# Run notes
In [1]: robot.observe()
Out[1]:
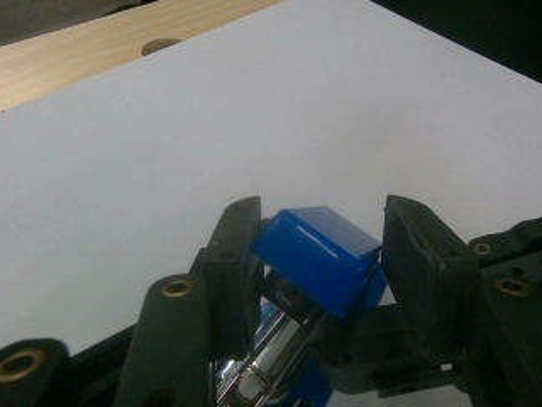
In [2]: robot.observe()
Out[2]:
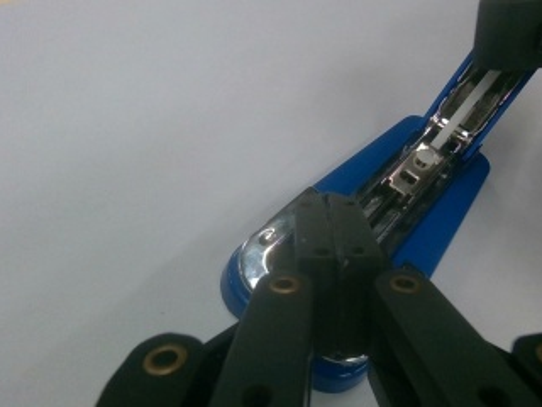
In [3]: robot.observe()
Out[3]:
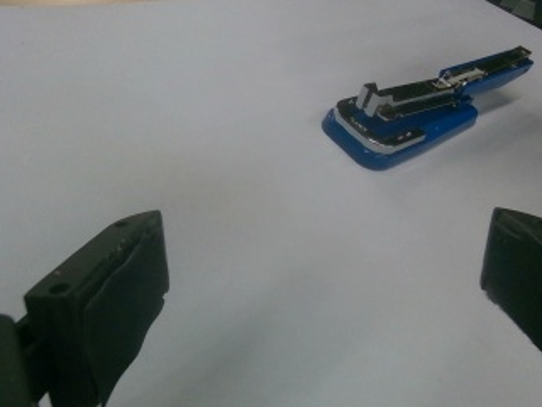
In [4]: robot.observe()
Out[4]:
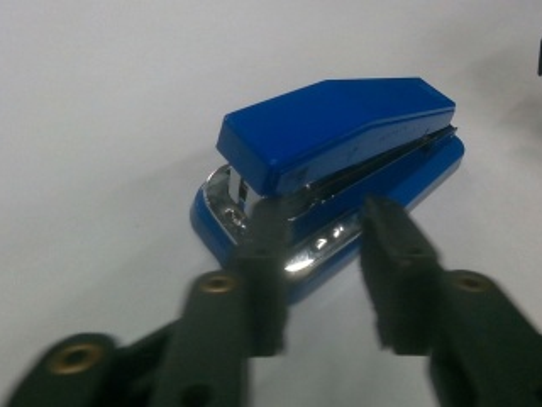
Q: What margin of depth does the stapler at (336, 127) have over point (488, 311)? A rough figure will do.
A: 0.03 m
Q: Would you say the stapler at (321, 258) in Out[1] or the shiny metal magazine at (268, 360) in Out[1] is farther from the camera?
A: The shiny metal magazine
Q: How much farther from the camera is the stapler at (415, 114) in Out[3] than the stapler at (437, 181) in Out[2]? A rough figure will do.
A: 0.12 m
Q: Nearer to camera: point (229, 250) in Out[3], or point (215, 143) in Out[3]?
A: Point (229, 250) in Out[3]
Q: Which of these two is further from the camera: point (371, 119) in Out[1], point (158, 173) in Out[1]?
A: Point (371, 119) in Out[1]
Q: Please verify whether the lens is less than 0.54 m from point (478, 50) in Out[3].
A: Yes
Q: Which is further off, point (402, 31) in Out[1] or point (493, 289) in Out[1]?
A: Point (402, 31) in Out[1]
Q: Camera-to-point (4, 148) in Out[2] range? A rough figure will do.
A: 0.15 m
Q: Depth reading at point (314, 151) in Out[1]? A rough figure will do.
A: 0.26 m
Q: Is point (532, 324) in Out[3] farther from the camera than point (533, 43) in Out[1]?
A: No
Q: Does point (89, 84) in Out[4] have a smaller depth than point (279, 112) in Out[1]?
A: Yes
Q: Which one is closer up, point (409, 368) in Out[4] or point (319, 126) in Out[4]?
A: Point (319, 126) in Out[4]
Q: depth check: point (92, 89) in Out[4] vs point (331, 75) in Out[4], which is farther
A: Point (331, 75) in Out[4]
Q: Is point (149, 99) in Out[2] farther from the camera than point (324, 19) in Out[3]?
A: No
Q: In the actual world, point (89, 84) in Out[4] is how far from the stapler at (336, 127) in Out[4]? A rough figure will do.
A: 0.15 m
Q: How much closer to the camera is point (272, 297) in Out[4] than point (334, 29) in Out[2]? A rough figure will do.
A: 0.17 m
